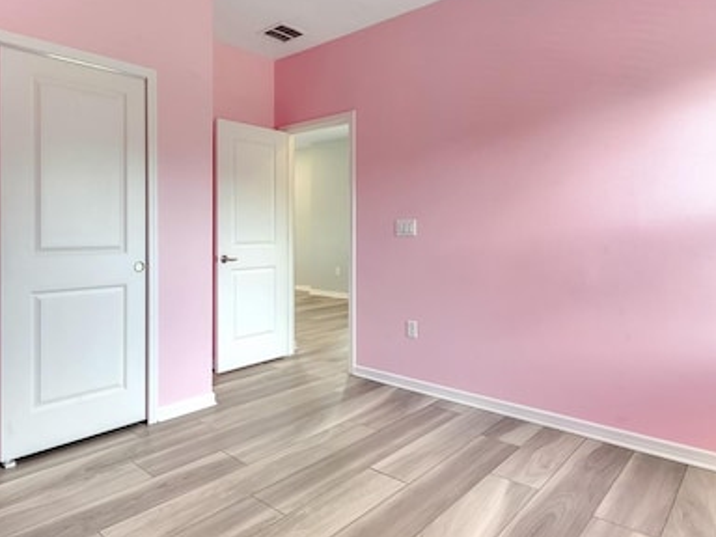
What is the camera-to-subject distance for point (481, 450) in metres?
2.50

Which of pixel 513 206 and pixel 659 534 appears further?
pixel 513 206

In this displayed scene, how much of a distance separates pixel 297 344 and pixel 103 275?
2415 millimetres

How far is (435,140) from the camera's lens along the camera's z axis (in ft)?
10.2

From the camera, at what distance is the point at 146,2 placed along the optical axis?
2.43 meters

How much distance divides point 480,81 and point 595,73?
0.66 metres

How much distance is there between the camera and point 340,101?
3.56 meters

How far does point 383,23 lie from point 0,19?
7.86ft

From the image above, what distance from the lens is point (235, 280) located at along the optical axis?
363 centimetres

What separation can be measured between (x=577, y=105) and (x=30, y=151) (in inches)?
114

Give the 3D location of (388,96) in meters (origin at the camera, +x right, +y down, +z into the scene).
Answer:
(0.21, -1.29, 3.30)

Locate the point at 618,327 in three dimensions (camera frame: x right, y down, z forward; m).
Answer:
(1.36, 0.30, 2.57)

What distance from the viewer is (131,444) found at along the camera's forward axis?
2.40 metres

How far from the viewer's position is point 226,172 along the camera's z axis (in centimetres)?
349

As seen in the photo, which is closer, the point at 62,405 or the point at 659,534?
the point at 659,534

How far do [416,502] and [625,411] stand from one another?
51.5 inches

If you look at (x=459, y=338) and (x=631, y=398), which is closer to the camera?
(x=631, y=398)

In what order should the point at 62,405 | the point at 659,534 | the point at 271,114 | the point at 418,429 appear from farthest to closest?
the point at 271,114
the point at 418,429
the point at 62,405
the point at 659,534

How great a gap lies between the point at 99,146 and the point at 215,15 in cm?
143

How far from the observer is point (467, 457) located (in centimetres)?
241

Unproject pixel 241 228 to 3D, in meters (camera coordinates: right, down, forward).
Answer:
(-0.98, -0.34, 3.65)

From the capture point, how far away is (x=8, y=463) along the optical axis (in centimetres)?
213

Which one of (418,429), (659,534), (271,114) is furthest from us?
(271,114)
